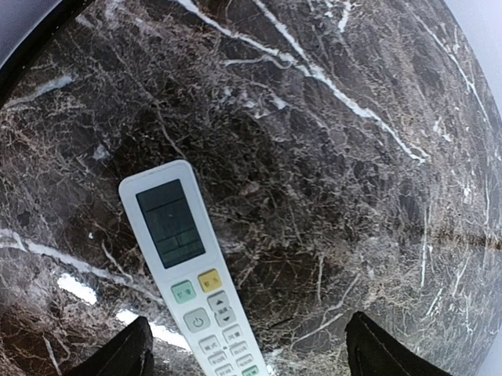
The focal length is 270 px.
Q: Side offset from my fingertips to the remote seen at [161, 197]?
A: 0.040 m to the left.
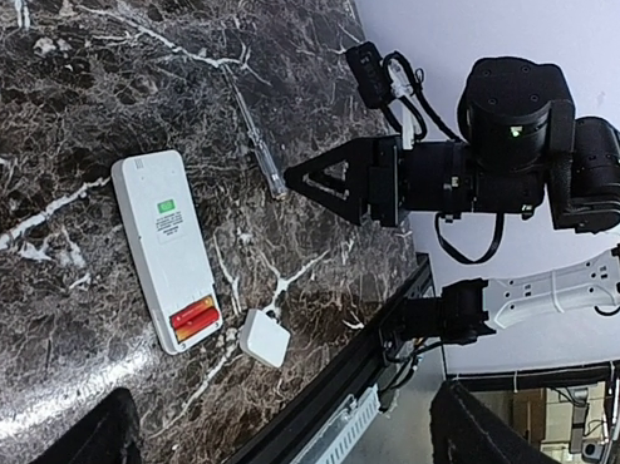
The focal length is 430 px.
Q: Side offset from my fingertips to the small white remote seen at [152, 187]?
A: 0.086 m to the left.
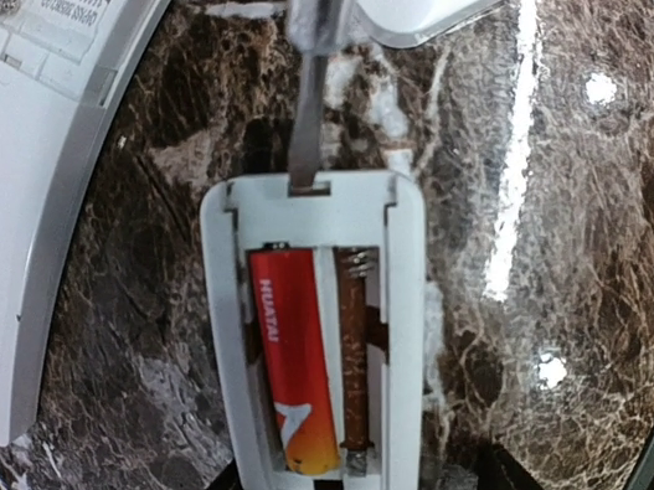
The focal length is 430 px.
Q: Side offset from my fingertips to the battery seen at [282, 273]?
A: 0.014 m to the left.
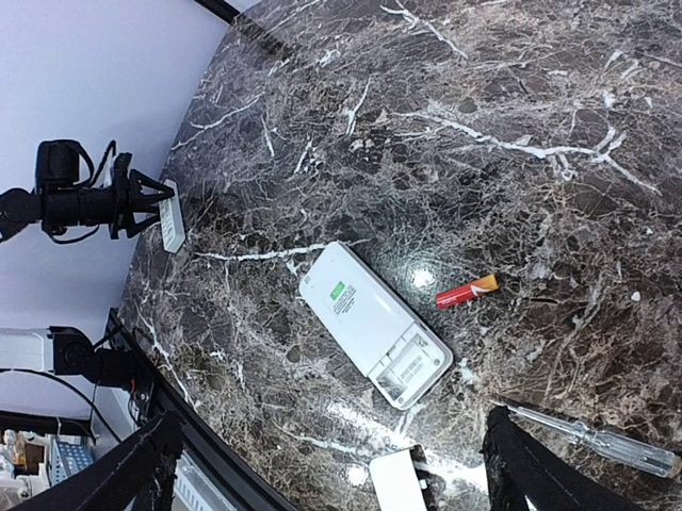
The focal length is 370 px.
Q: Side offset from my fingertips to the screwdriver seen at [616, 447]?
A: 0.161 m to the right.
